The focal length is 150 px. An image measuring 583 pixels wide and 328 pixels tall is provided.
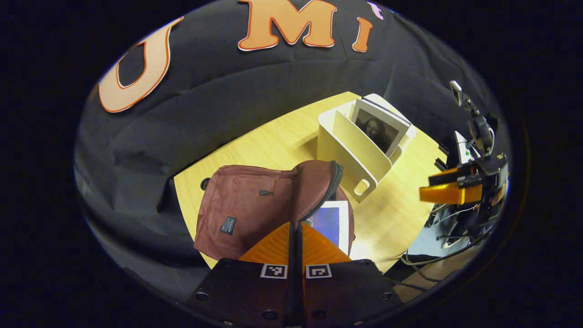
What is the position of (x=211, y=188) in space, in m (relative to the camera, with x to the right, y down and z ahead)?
(-0.214, 0.069, 0.351)

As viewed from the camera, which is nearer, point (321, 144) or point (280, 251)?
point (280, 251)

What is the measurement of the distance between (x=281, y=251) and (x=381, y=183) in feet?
1.528

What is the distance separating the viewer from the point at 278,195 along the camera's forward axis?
14.46 inches

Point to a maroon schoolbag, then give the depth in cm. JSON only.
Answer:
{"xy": [246, 205], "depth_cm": 34.6}

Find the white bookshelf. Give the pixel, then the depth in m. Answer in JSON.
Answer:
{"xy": [360, 155], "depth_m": 0.413}

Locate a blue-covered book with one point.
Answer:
[330,223]

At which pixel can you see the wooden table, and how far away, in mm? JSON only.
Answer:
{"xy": [273, 141], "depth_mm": 552}

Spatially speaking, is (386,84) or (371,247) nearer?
(371,247)

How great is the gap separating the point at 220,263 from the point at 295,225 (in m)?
0.091

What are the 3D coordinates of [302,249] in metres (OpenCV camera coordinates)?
(0.009, 0.071, 0.092)

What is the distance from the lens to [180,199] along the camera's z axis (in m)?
0.402

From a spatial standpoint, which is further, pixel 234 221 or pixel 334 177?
pixel 234 221

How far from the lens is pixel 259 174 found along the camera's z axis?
1.287ft

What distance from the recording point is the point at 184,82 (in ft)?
0.772

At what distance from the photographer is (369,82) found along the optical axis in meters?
0.779

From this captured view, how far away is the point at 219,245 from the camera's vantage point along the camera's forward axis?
0.878 ft

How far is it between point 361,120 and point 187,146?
21.98 inches

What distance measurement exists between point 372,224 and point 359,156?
243 mm

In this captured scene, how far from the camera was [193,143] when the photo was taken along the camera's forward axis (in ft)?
1.352

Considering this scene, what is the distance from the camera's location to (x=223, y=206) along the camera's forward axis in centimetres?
33.6
